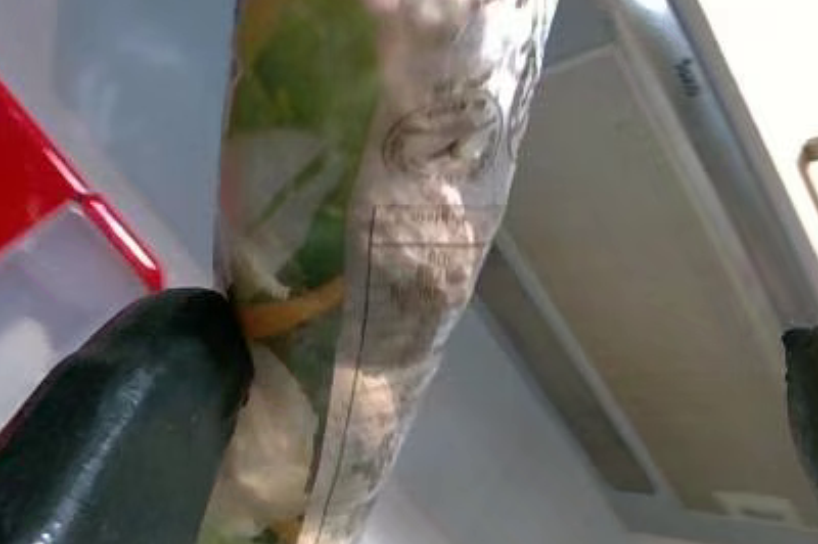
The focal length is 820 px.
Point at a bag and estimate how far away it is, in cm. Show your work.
Pixel: (379, 232)
Opposite edges: (218, 224), (474, 290)
Size in pixels = √((474 − 218)² + (290 − 224)²) = 264 px
Real size ≈ 2.8 cm
Distance = focal length × real size ÷ size in pixels = 820 × 2.8 ÷ 264 = 8.7 cm
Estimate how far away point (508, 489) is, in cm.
77.6
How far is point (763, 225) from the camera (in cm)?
55.3
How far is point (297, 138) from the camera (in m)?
0.08
